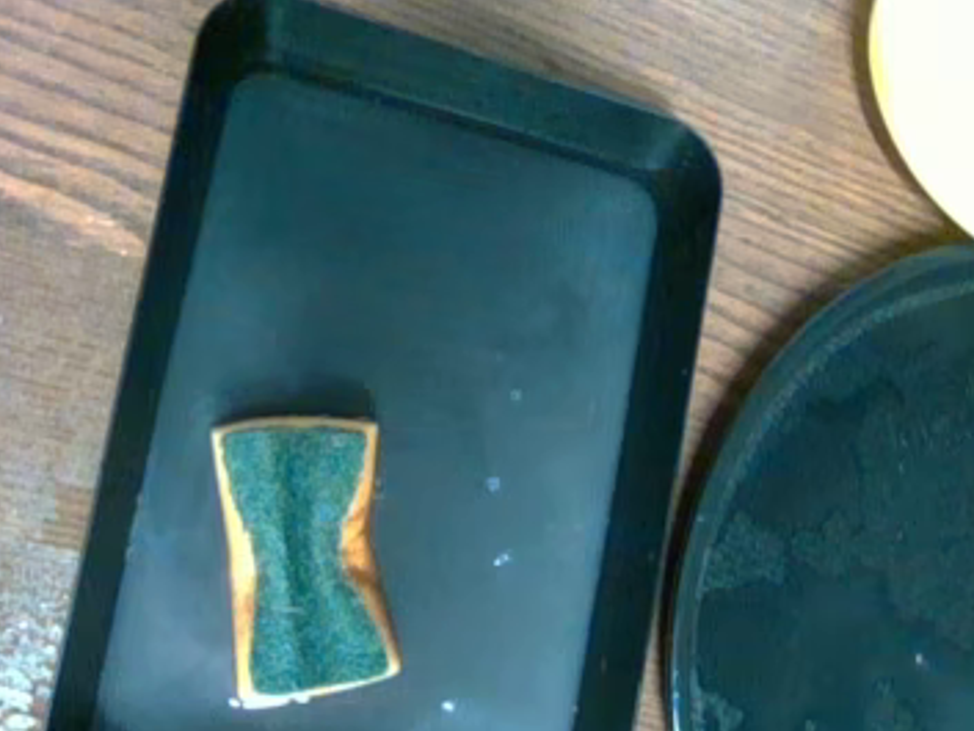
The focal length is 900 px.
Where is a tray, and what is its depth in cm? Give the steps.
Location: (437, 224)
Endpoints: (120, 393), (665, 509)
Size in the image = √((665 - 120)² + (509 - 393)²) = 557 px
Real size ≈ 19.4 cm
Depth = focal length · real size / size in the image = 900 · 19.4 / 557 = 31.3 cm
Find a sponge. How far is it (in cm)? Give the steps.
Location: (315, 649)
Endpoints: (292, 416), (320, 693)
Size in the image = √((320 - 292)² + (693 - 416)²) = 278 px
Real size ≈ 9.1 cm
Depth = focal length · real size / size in the image = 900 · 9.1 / 278 = 29.5 cm
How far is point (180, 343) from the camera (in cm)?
31.2
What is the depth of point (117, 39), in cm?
31.2
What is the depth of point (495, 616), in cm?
33.9
